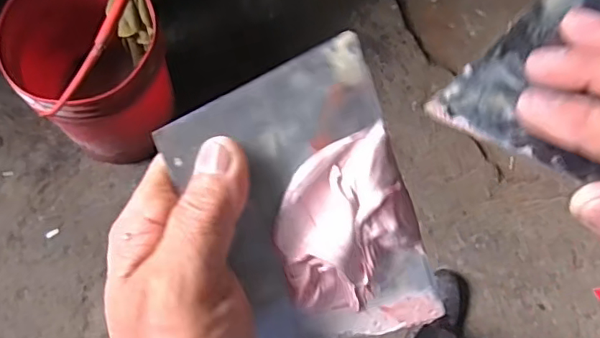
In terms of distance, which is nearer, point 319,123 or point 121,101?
point 319,123

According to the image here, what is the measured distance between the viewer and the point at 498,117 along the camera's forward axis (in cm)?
22.0

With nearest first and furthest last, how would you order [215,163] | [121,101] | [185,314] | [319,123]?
[185,314] < [215,163] < [319,123] < [121,101]

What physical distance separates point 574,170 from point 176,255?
0.148m

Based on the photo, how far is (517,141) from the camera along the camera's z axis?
0.709ft

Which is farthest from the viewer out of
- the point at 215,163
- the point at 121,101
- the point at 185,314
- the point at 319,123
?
the point at 121,101

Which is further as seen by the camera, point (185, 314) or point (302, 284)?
point (302, 284)

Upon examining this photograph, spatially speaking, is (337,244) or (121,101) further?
(121,101)

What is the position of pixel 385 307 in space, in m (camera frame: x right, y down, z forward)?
(0.035, 0.058, 0.234)

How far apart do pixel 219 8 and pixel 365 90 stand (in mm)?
1357

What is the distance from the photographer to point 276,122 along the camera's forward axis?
22.4cm

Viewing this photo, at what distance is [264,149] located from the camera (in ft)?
0.735

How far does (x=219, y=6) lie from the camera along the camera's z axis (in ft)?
4.953

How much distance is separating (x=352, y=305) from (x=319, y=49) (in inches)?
4.09

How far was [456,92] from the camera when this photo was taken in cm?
22.0

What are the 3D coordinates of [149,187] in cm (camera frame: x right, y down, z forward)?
(-5.8, 0.7, 21.2)

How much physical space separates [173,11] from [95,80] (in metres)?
0.346

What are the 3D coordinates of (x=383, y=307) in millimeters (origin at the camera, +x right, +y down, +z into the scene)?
(34, 58, 234)

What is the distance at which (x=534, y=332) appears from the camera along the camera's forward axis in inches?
50.04

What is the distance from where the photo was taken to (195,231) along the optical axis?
194 mm

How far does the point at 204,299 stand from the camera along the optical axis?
18.6 cm

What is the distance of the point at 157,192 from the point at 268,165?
0.148 ft

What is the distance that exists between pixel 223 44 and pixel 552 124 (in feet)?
4.291
